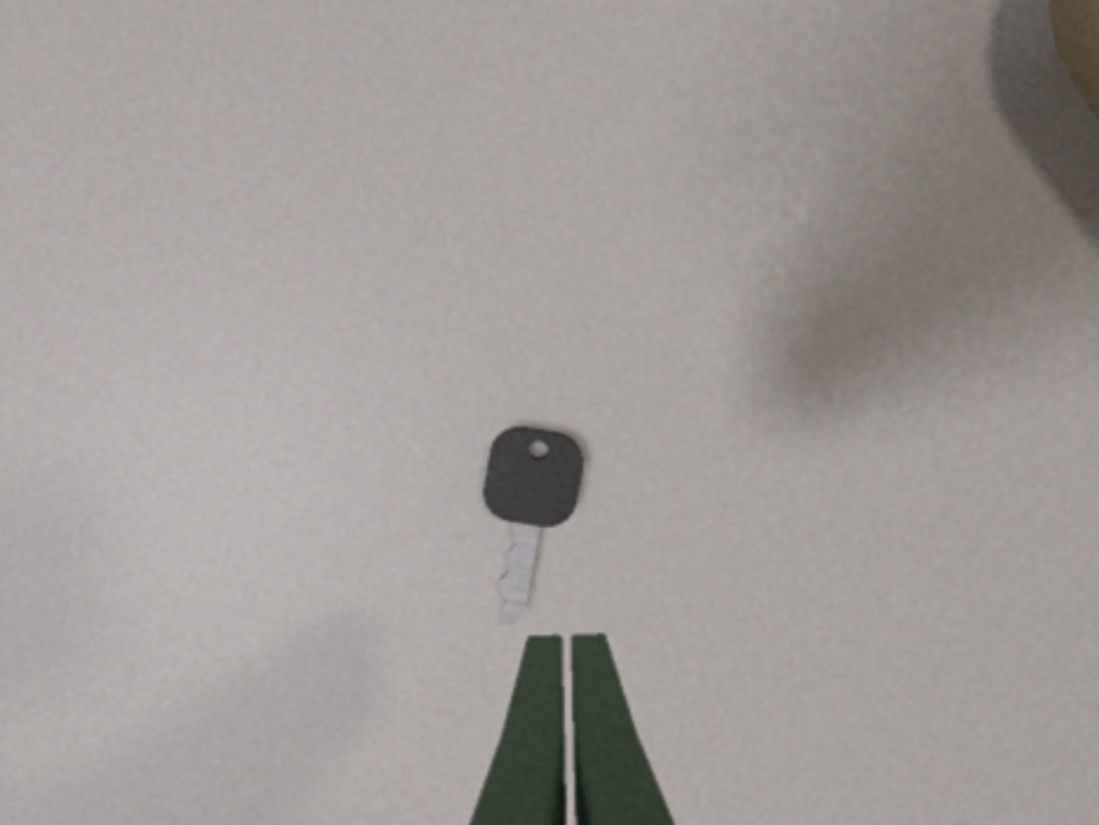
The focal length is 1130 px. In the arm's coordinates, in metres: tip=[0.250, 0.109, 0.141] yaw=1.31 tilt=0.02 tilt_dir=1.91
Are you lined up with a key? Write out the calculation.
Key: at (530, 500)
Spot straight below the gripper: (556, 500)
Gap right in the picture: about -0.005 m
Gap up in the picture: about 0.001 m
Picture right, in the arm's axes = (cos(yaw), sin(yaw)) = (cos(1.31), sin(1.31)) = (0.258, 0.966)
Picture up, in the arm's axes = (-sin(yaw), cos(yaw)) = (-0.966, 0.258)
Move = gap right * picture right + gap up * picture up = -0.005 * (0.258, 0.966) + 0.001 * (-0.966, 0.258) = (-0.002, -0.005) m
New position = tip + move = (0.250, 0.109) + (-0.002, -0.005) = (0.248, 0.104) m
Distance to move = sqrt((-0.002)^2 + (-0.005)^2) = 0.005 m
Lined up (within 0.02 m)? 0.005 < 0.02, so yes
